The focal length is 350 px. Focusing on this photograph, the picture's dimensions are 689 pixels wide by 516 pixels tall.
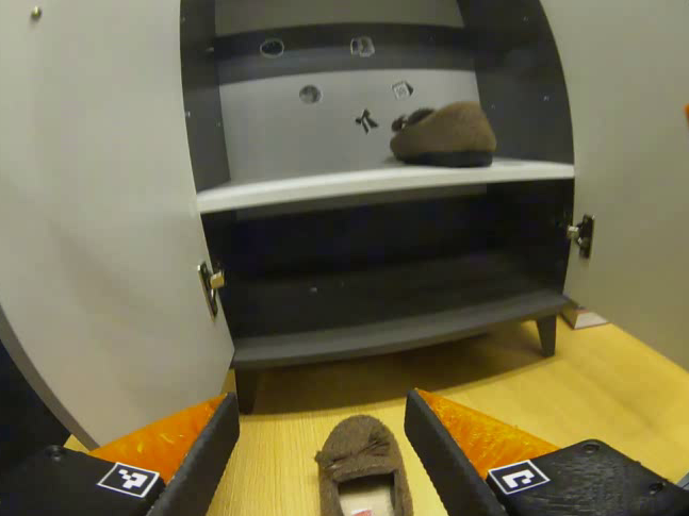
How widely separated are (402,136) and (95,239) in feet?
1.356

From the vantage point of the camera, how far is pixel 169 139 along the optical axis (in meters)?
0.263

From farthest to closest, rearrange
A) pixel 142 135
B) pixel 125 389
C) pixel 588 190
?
1. pixel 588 190
2. pixel 142 135
3. pixel 125 389

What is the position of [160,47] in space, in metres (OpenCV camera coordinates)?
(-0.168, -0.221, 0.221)

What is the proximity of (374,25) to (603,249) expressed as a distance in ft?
1.915

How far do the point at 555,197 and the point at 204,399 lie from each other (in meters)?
0.521

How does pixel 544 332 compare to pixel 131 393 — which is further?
pixel 544 332

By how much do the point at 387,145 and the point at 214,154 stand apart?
0.308m

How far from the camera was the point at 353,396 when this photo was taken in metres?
0.460

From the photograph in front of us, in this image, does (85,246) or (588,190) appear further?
(588,190)

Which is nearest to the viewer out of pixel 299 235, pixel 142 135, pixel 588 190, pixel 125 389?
pixel 125 389

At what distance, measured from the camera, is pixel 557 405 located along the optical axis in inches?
13.96

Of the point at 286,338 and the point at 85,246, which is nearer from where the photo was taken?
the point at 85,246

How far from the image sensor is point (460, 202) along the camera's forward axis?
63.0cm

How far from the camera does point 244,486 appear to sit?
0.995 feet

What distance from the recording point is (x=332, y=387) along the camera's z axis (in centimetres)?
48.4

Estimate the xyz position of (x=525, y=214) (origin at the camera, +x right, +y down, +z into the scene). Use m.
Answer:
(0.301, -0.080, 0.504)

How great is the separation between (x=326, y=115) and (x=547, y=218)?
1.376 feet

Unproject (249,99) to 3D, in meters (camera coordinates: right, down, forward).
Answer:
(-0.165, -0.318, 0.525)

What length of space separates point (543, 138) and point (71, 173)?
549mm

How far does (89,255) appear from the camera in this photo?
14.7 cm

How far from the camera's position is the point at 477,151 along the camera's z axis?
0.350 m

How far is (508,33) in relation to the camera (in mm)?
392
